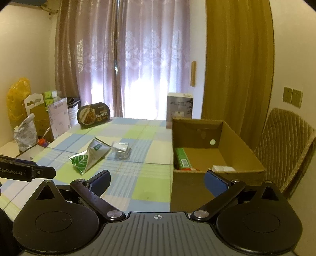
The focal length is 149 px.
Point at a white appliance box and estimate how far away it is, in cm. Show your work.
Position in the image: (180, 107)
Edge pixels: (166, 110), (192, 111)
Apparent span = sqrt((192 - 166)^2 + (111 - 110)^2) = 26 px
Real span: about 13.0 cm
Depth = focal length * real span / apparent span = 149 * 13.0 / 26 = 74.5 cm
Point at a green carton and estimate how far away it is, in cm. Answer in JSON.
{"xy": [183, 158], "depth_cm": 43.4}
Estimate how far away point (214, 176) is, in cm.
10.7
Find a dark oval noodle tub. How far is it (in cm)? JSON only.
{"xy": [93, 115], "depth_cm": 78.9}
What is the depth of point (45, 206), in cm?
5.0
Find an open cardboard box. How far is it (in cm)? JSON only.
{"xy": [217, 155], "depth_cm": 55.1}
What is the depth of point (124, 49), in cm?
143.5
